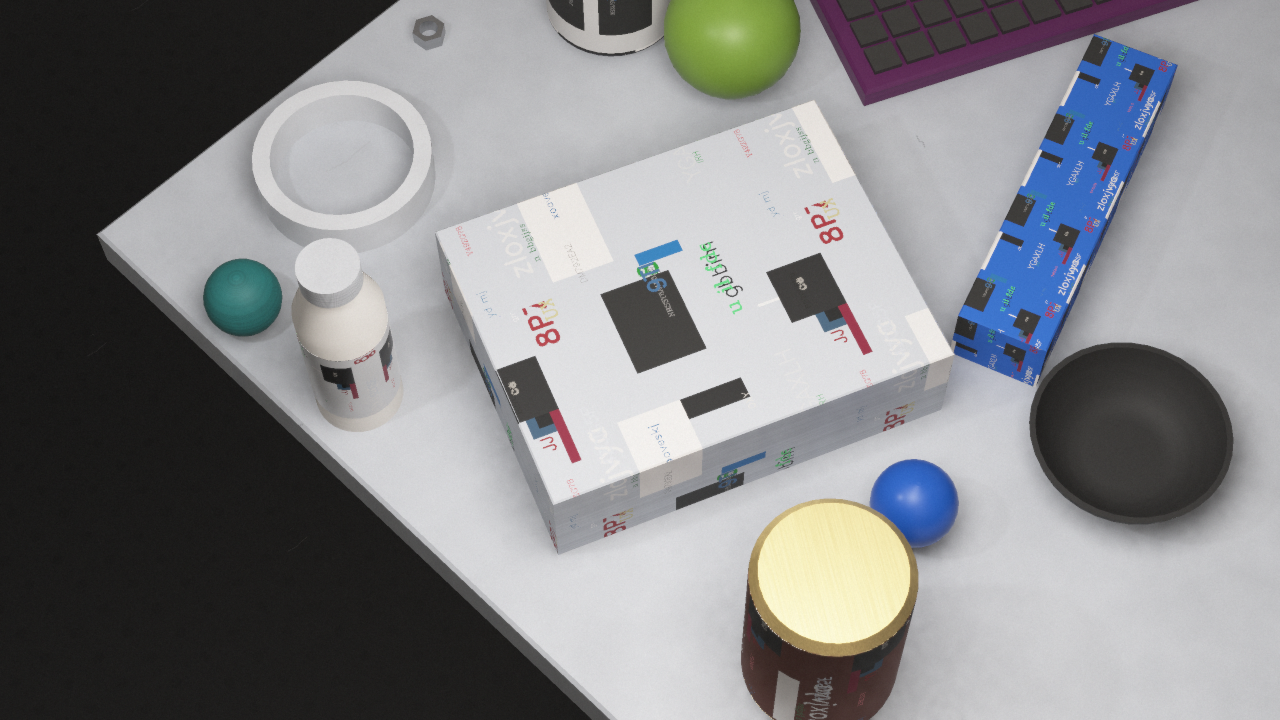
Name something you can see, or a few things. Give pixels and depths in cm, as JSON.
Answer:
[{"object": "bottle", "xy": [345, 338], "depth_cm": 104.5}, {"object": "nut", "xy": [425, 26], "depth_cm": 124.1}]

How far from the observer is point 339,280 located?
1.022 meters

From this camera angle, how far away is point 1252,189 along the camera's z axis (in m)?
1.190

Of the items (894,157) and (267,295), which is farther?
(894,157)

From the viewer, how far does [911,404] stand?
110.7 cm

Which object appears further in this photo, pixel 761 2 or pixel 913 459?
pixel 761 2

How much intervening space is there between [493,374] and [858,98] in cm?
27.7

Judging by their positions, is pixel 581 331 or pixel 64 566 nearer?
pixel 581 331

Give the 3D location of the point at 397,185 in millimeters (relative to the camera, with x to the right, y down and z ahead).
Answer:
(-130, -93, 1195)

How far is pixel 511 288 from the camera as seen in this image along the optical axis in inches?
43.12

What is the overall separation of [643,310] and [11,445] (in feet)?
3.618

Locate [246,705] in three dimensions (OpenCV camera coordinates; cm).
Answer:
(-33.5, 29.5, 190.5)

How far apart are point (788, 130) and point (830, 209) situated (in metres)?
0.052

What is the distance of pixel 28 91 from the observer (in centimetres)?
221.4

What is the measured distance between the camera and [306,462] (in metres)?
2.016

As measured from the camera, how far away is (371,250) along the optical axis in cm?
117.6

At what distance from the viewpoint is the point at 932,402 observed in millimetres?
1115

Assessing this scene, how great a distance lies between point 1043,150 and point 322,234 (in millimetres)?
376
